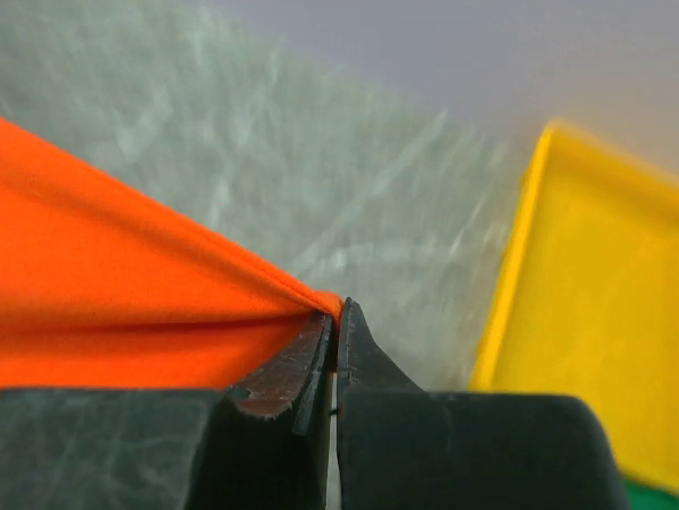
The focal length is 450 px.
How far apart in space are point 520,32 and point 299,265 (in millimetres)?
359

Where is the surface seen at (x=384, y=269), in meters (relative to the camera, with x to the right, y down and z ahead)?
(0.049, 0.015, 0.480)

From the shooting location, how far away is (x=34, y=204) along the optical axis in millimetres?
165

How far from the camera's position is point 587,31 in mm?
462

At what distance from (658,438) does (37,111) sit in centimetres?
74.2

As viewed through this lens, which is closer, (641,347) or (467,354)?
(467,354)

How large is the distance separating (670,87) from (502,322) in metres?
0.333

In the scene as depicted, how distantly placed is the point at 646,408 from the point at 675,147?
12.26 inches

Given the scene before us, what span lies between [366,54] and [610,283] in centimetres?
42.4

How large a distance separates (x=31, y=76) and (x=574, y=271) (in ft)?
2.188

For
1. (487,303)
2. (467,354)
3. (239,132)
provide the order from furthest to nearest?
(239,132)
(487,303)
(467,354)

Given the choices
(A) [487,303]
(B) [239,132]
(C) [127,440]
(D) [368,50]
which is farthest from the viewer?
(D) [368,50]

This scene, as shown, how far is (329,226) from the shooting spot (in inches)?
19.37

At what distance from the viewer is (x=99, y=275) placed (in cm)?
16.9

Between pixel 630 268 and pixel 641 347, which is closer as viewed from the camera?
pixel 641 347

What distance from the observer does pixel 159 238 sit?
17.8 cm

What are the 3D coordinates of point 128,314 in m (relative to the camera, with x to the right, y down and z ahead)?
(-0.080, 0.023, 0.172)

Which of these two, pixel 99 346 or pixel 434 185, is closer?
pixel 99 346

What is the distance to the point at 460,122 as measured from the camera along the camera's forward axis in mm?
607

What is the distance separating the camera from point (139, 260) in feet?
0.577

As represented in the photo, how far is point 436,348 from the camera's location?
44.8cm

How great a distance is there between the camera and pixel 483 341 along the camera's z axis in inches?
17.25

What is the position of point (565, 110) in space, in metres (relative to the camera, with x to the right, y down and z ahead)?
(0.280, -0.180, 0.541)
